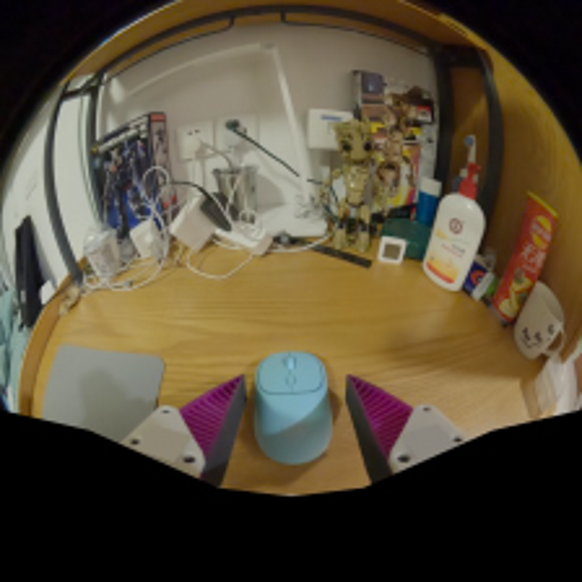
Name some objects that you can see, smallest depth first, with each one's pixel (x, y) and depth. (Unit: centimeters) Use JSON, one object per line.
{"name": "white pump bottle", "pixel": [458, 227], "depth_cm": 24.3}
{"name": "gold robot figurine", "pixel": [354, 139], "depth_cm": 31.3}
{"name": "boxed action figure", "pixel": [123, 159], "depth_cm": 31.3}
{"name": "small white digital thermometer", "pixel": [391, 248], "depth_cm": 34.7}
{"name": "white power adapter", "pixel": [190, 227], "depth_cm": 36.6}
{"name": "white power adapter", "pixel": [146, 237], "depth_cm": 37.7}
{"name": "blue bottle", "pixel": [427, 203], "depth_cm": 38.9}

